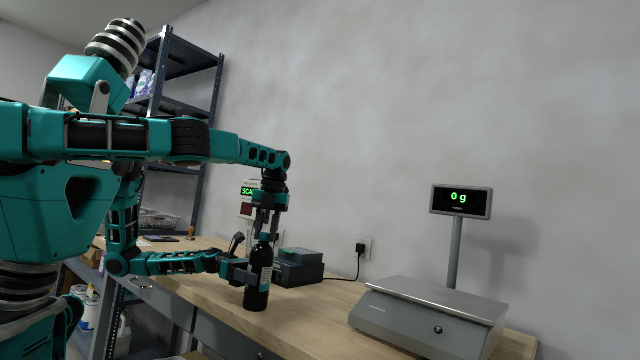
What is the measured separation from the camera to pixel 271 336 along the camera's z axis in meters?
0.690

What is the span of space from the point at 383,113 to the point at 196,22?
6.729ft

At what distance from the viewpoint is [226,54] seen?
86.77 inches

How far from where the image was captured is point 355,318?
29.97 inches

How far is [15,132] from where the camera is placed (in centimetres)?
44.5

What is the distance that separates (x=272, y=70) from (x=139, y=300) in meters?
1.577

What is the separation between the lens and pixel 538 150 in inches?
38.65

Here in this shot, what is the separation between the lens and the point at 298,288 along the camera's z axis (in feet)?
3.516

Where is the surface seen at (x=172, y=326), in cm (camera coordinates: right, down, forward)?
(-101.4, 100.7, 212.2)

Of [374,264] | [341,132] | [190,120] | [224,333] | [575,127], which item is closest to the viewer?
[190,120]

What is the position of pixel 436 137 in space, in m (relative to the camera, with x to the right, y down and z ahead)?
(0.449, -0.164, 1.189)

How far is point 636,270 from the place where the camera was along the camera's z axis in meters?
0.812

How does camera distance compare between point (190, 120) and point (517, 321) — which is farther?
point (517, 321)

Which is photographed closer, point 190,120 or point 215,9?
point 190,120

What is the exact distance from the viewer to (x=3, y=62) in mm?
3347

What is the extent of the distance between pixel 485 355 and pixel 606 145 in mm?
707

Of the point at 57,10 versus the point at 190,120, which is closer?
the point at 190,120

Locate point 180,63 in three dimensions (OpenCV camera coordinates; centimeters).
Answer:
(-102.6, -85.7, 227.0)

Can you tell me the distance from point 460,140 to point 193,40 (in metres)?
2.335

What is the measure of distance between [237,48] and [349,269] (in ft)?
5.476

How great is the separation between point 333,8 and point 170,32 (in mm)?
1003

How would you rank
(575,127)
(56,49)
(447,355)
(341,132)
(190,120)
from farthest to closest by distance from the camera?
(56,49), (341,132), (575,127), (447,355), (190,120)

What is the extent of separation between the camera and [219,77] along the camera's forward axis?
213.8cm
